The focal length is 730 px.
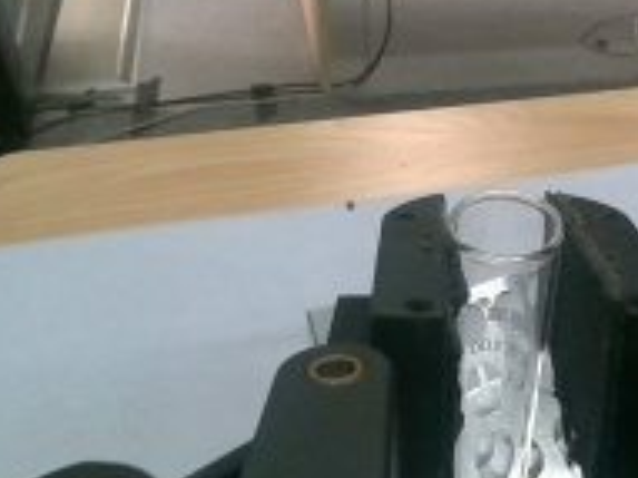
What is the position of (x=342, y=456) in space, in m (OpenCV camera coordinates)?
(0.002, 0.018, 0.061)

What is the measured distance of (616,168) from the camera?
382 millimetres

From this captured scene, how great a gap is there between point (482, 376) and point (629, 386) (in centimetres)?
3.0

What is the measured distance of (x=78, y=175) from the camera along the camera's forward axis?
42.9cm

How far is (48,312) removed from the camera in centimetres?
33.0

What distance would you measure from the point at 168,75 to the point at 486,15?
82.4 cm

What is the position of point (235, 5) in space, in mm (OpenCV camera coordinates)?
(-214, -622, 1987)

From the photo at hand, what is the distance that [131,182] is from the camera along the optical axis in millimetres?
422

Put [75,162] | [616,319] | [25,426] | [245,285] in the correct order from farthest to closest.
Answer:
[75,162] → [245,285] → [25,426] → [616,319]

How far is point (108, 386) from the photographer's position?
0.986ft

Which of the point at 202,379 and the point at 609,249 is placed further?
the point at 202,379

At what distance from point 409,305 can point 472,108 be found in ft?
1.311

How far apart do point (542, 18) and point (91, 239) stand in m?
1.762

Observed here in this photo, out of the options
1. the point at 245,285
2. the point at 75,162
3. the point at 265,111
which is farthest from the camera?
the point at 265,111

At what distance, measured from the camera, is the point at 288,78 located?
1.705m

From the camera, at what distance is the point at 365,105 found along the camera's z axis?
158.2 centimetres

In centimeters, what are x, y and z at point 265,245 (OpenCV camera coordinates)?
(-2.4, 0.3, 35.3)

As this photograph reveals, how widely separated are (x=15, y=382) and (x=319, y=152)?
0.208m

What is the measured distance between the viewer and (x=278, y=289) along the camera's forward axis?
0.333 meters

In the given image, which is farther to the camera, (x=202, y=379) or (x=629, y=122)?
(x=629, y=122)

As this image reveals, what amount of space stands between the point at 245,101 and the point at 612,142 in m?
1.281

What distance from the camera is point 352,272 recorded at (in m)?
0.337

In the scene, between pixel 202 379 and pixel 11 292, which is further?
pixel 11 292
